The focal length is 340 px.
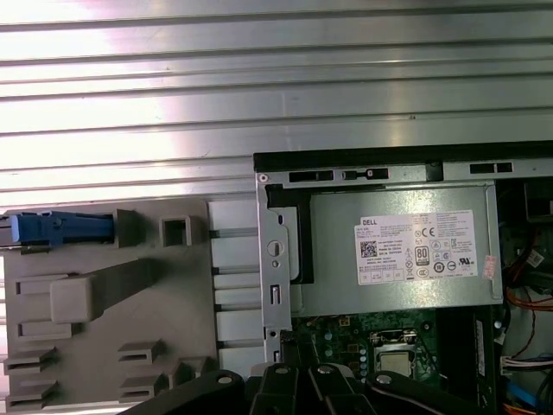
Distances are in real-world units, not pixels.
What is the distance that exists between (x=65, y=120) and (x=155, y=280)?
0.661 feet

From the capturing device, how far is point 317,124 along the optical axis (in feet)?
1.237

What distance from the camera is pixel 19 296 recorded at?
0.355m

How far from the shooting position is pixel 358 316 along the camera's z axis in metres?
0.352

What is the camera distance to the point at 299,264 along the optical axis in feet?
0.665

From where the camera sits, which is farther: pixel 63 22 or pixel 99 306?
pixel 63 22

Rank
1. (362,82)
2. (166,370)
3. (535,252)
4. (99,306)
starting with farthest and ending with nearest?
(362,82) → (166,370) → (535,252) → (99,306)

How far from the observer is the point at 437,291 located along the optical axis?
215 mm

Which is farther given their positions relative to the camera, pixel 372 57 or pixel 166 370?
pixel 372 57

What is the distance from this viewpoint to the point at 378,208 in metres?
0.215

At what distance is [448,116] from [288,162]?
0.268 m

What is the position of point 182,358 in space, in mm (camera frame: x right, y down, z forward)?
(-99, 155, 358)

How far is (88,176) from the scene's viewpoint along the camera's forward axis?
14.55 inches

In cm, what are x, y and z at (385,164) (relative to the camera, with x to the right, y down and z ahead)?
(6.6, -2.8, 20.7)

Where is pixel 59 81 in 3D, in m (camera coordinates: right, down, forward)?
(-0.240, -0.143, 0.372)

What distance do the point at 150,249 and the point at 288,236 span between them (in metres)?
0.216

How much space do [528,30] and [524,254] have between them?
26.3 centimetres

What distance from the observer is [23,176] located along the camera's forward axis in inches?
14.49

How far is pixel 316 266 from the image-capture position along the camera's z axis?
21.3 cm

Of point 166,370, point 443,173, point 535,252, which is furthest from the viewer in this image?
point 166,370

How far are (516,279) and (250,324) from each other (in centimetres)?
26.4

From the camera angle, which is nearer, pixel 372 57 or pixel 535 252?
pixel 535 252

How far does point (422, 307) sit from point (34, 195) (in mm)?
395
